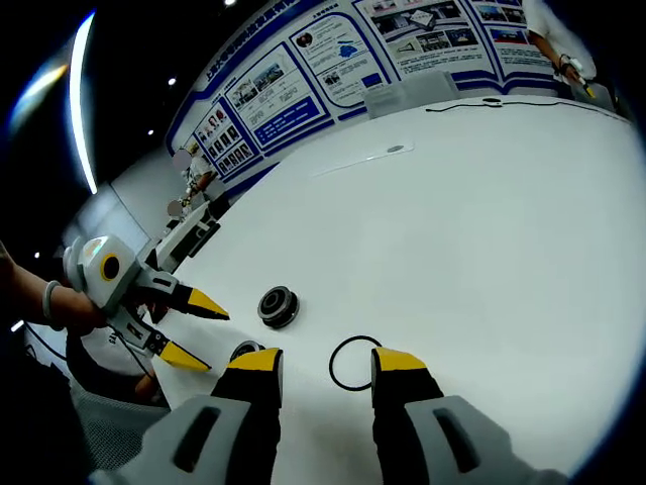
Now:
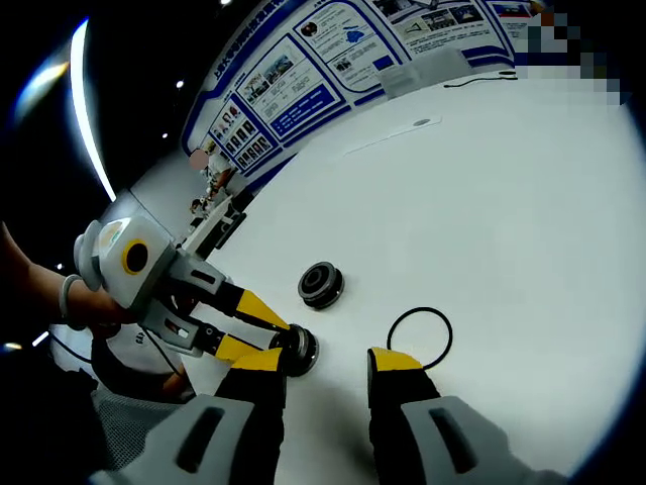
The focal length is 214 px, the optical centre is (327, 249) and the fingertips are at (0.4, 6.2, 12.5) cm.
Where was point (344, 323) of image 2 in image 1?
[297, 343]
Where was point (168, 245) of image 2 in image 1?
[134, 261]
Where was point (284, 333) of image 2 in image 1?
[244, 347]
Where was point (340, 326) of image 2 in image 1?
[294, 345]
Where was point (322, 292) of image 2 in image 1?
[278, 314]
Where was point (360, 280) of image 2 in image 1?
[313, 305]
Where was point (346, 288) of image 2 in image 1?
[301, 311]
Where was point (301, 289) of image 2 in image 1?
[260, 310]
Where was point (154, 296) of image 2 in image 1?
[121, 302]
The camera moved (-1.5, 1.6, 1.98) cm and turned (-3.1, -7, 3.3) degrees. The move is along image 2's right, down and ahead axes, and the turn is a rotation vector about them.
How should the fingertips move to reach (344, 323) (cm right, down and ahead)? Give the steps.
In image 1: (297, 343)
Lens distortion: too large to triangulate
Depth by eye ≈ 16.1 cm
Right of the camera ≈ 1.4 cm
Down from the camera ≈ 5.8 cm
From the fingertips = (right, down, depth) − fingertips = (1.4, 5.8, 16.1) − (0.4, 6.2, 12.5) = (1.0, -0.4, 3.6) cm
Between the fingers? no
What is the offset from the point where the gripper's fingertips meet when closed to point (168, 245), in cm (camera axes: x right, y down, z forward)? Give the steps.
In image 1: (134, 261)
Lens distortion: too large to triangulate
Depth by eye ≈ 14.7 cm
Right of the camera ≈ -13.7 cm
Down from the camera ≈ -0.4 cm
From the fingertips = (right, down, depth) − fingertips = (-13.7, -0.4, 14.7) − (0.4, 6.2, 12.5) = (-14.1, -6.6, 2.2) cm
Between the fingers? no
